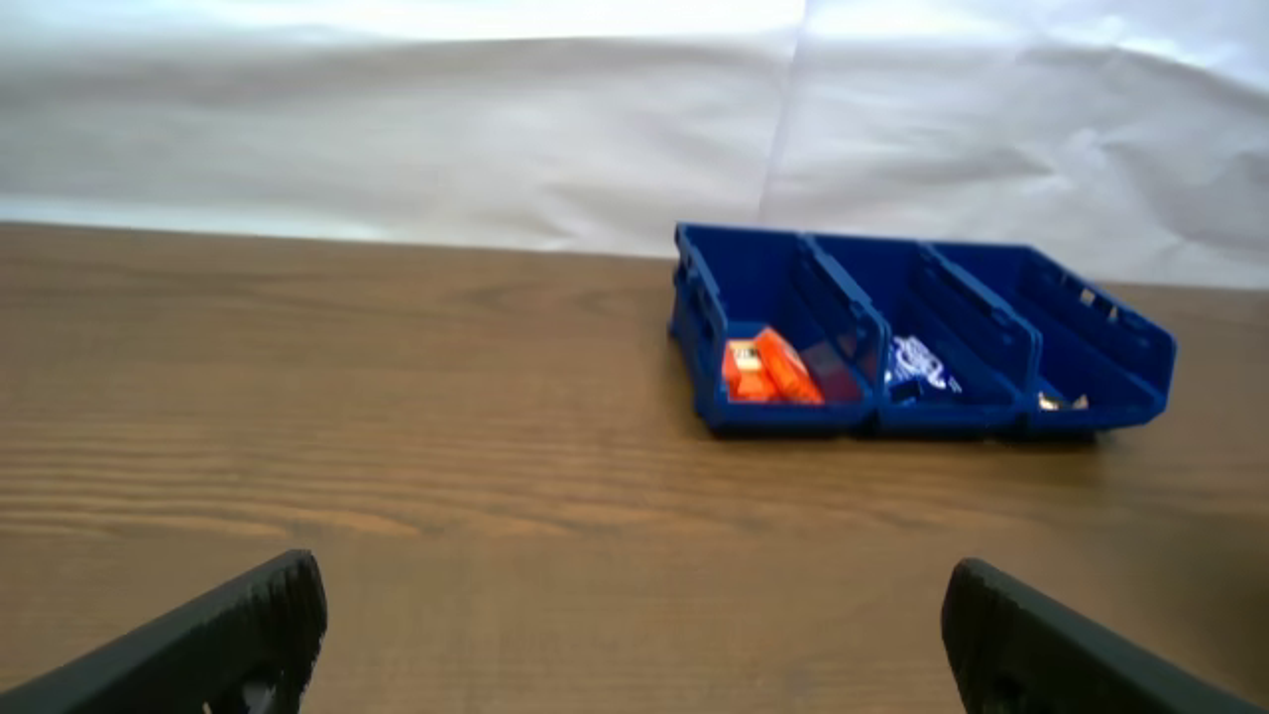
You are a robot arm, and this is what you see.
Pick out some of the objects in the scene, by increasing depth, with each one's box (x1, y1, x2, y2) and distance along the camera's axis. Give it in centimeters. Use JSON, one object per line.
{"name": "blue and white packet", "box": [884, 335, 962, 405], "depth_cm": 41.2}
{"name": "orange packet", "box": [753, 327, 825, 405], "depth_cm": 42.2}
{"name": "orange packet", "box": [722, 339, 779, 403], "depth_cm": 42.4}
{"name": "blue plastic bin", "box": [815, 236, 1039, 434], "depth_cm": 42.6}
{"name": "blue plastic bin", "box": [934, 242, 1176, 434], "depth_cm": 44.4}
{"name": "blue plastic bin", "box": [670, 224, 884, 432], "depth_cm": 49.8}

